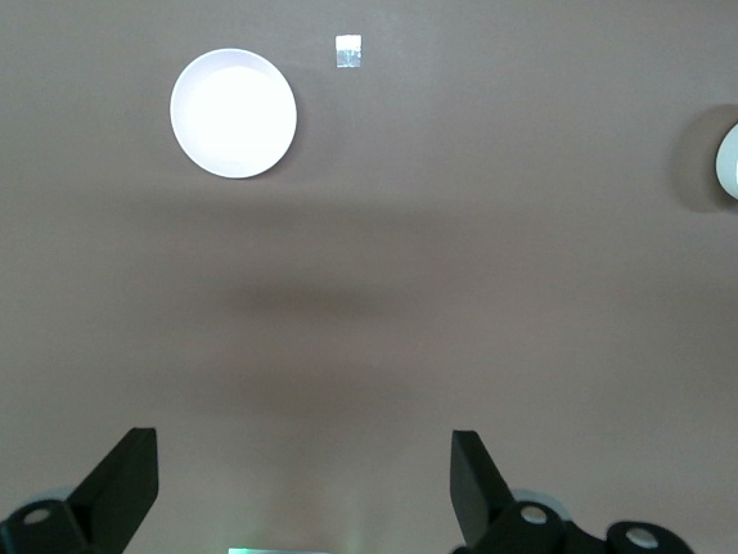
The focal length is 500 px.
jaw alignment to the pink bowl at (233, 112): 9.9cm to the left; 17.4cm up
axial distance tip to the pink bowl: 36.6cm
